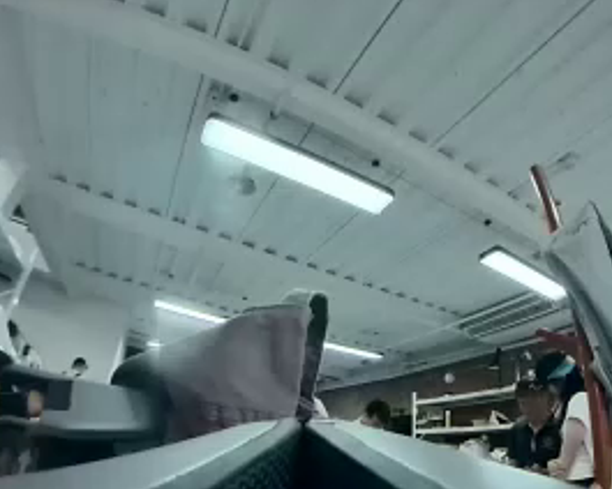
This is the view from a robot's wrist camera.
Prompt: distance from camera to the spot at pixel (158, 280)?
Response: I'd say 457.6 centimeters.

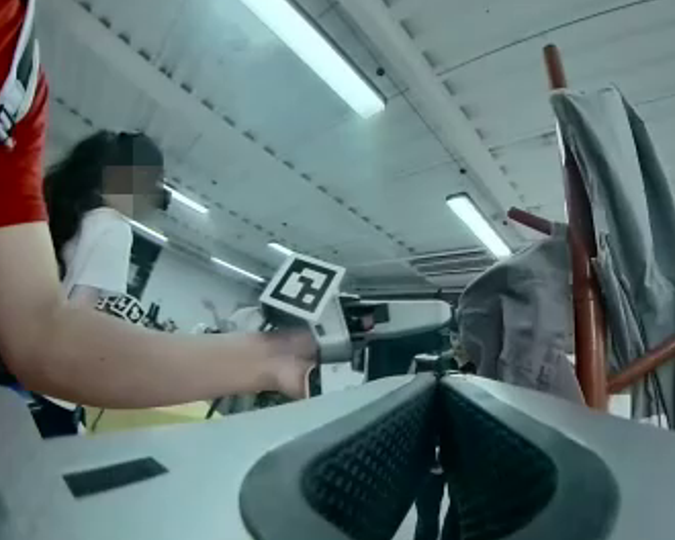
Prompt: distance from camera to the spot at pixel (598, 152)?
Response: I'd say 23.0 centimeters.

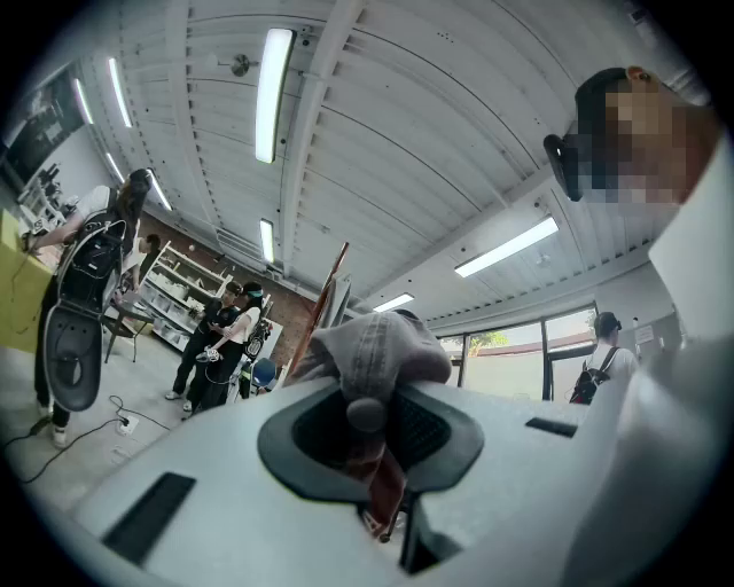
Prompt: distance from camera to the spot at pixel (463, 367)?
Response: I'd say 341.6 centimeters.

